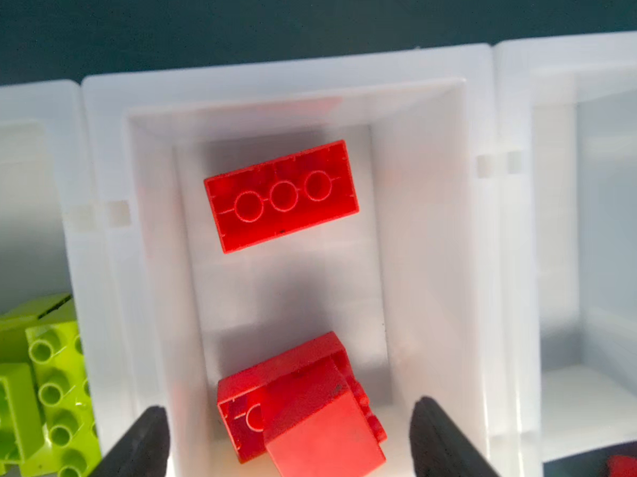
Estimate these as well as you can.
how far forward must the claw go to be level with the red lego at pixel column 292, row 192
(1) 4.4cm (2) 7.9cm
2
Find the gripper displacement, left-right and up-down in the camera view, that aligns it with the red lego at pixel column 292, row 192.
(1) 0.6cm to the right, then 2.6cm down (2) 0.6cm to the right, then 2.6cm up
2
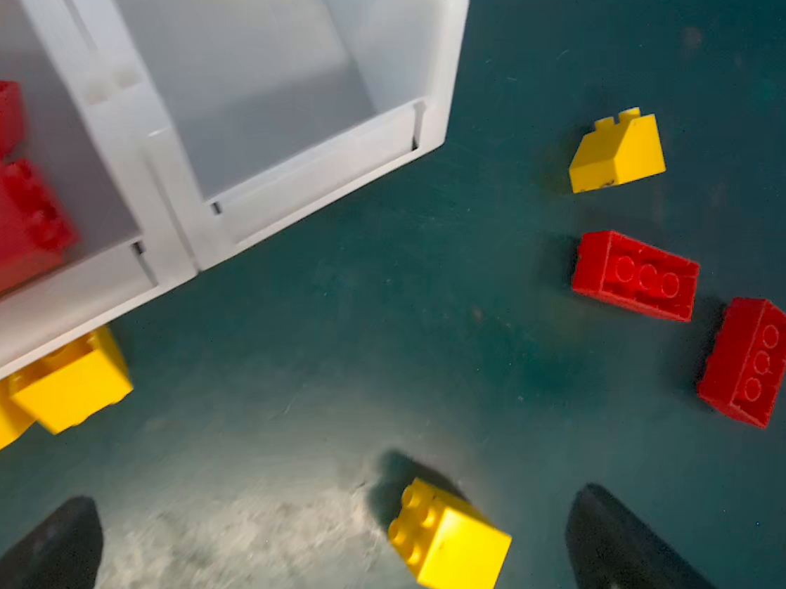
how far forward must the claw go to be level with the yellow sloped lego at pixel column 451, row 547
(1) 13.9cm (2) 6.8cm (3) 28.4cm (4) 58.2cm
2
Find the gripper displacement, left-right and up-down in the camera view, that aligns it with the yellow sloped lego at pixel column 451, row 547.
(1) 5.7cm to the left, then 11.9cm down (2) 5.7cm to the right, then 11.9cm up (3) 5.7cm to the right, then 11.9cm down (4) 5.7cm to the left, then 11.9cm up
3
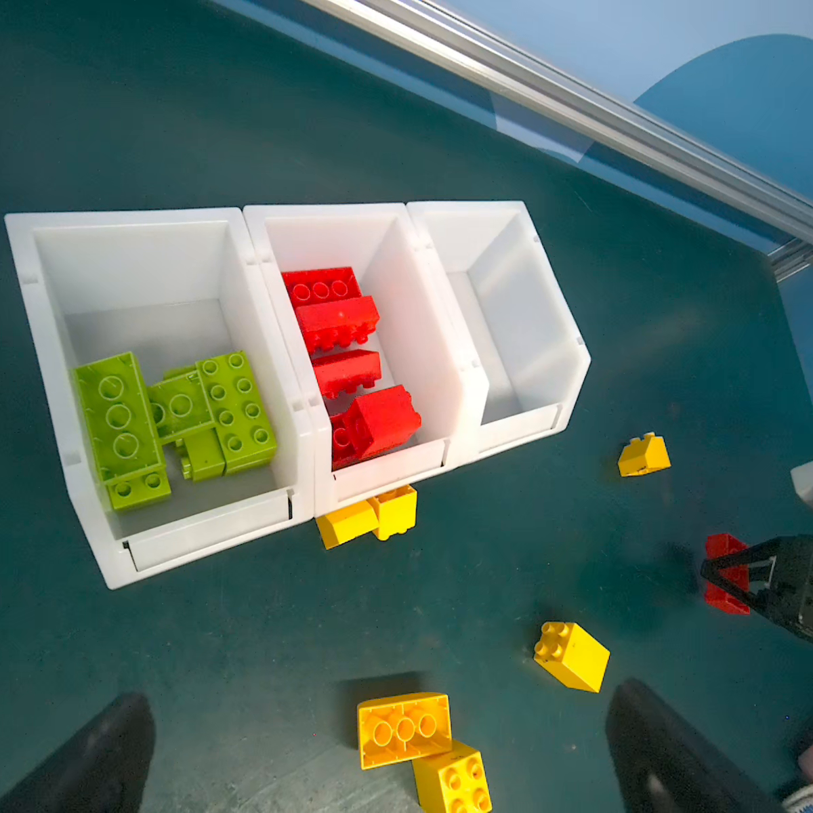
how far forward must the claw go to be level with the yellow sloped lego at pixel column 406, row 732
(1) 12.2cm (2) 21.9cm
1
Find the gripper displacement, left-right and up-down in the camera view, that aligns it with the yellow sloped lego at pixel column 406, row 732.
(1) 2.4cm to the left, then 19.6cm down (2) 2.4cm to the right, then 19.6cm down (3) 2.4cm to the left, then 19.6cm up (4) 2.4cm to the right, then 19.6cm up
2
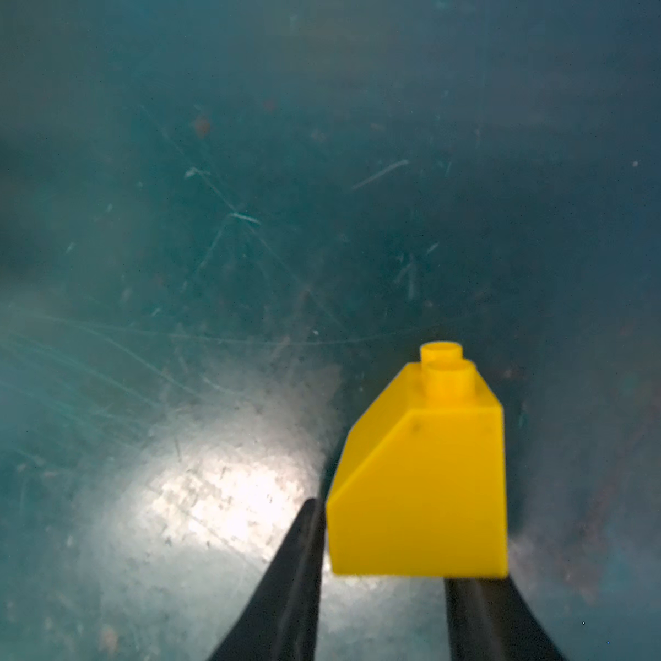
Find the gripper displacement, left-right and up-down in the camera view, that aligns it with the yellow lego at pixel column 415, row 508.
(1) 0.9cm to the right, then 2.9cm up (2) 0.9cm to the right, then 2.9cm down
1
